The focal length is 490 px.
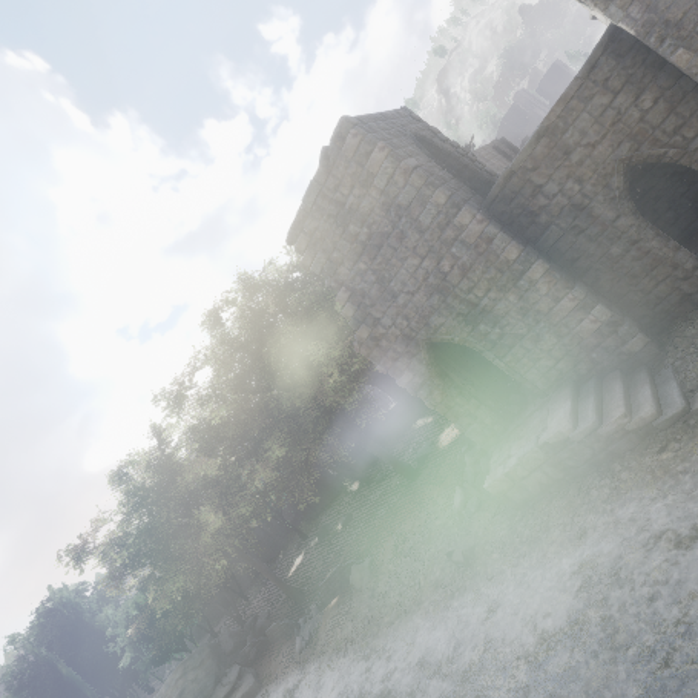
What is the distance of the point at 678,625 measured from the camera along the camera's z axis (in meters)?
8.69

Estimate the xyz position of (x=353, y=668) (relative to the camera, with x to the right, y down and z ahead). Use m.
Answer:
(0.17, 11.60, 17.09)

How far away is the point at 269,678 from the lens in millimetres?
23023

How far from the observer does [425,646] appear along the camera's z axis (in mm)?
14381

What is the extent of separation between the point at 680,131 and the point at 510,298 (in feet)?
17.7

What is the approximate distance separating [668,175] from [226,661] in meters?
31.1

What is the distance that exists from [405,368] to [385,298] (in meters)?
2.56

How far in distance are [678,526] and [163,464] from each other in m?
21.5

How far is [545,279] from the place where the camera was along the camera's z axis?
45.2ft

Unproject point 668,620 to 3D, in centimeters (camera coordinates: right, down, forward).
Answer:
(593, 506, 893)

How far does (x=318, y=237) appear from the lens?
627 inches

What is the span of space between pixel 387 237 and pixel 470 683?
12.4 metres

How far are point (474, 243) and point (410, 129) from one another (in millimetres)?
5347

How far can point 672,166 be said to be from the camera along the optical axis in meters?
15.2

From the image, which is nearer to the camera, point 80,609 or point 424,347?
point 424,347

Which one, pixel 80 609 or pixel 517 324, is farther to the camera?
pixel 80 609

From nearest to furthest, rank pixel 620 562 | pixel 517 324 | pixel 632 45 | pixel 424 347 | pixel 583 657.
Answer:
pixel 583 657 < pixel 620 562 < pixel 632 45 < pixel 517 324 < pixel 424 347

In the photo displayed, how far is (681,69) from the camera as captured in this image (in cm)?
1098

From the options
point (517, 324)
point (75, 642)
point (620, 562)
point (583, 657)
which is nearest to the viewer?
point (583, 657)

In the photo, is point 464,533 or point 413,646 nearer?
point 413,646

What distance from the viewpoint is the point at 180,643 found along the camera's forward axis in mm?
30750

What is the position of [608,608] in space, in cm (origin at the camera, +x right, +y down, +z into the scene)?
(546, 548, 1012)

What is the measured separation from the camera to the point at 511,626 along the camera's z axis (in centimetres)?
1203
